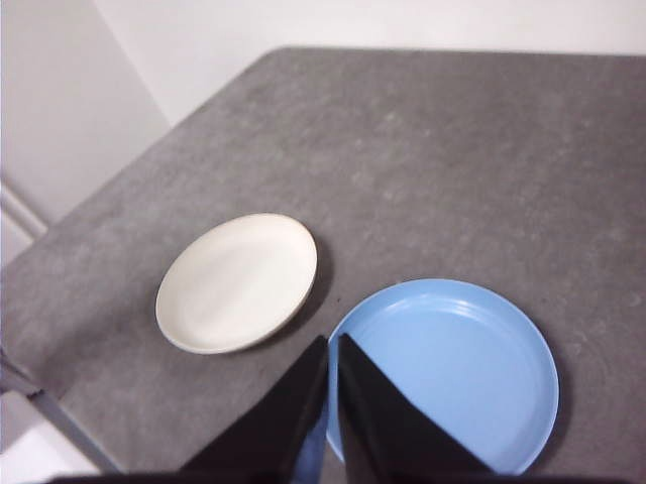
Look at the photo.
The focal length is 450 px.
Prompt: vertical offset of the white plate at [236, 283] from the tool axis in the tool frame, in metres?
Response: Down: 0.177m.

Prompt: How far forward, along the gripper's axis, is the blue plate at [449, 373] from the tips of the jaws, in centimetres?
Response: 22.9cm.

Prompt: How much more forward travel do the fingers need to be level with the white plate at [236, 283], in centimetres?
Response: 39.2cm.

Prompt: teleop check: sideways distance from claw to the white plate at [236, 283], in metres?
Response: Left: 0.115m.

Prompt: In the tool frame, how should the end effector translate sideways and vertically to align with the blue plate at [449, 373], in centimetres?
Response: Right: 10.4cm, down: 18.4cm.

